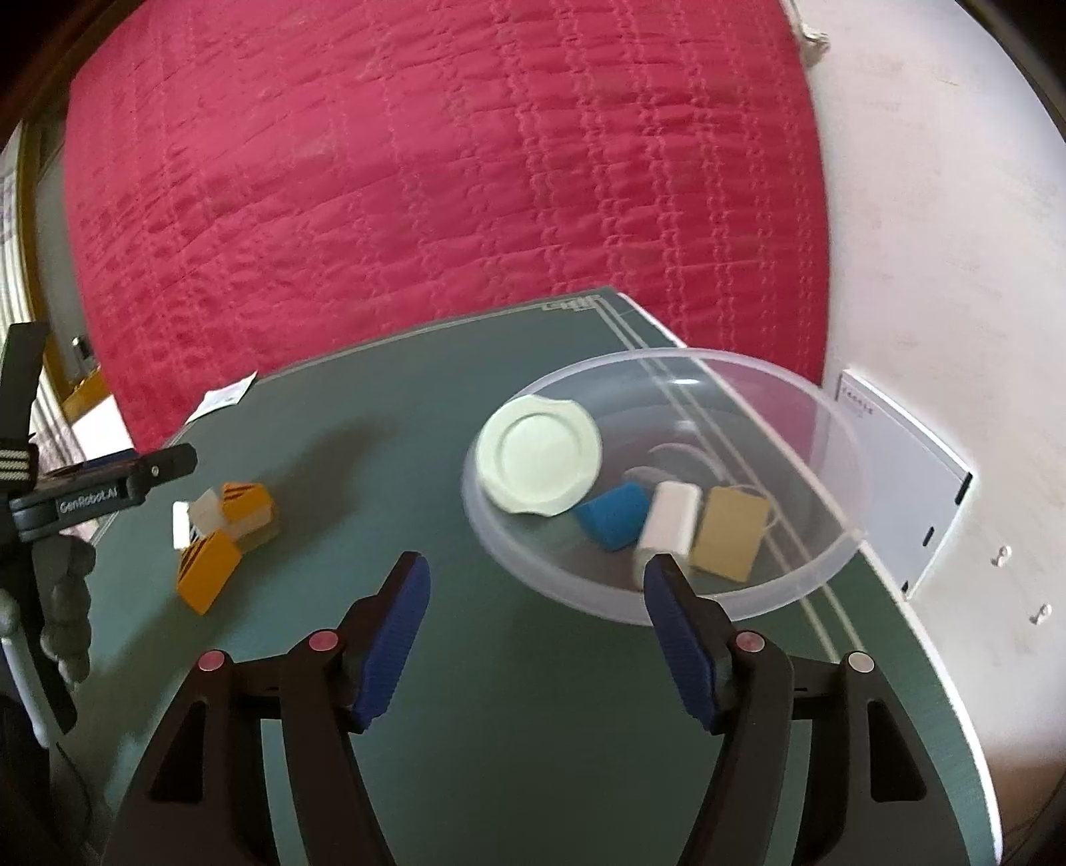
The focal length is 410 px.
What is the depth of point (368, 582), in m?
0.206
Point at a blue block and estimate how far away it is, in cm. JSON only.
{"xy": [617, 517], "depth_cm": 19.8}
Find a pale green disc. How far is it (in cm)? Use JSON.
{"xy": [540, 463], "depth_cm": 22.2}
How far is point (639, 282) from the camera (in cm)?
64.0
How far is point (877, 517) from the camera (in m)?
0.638
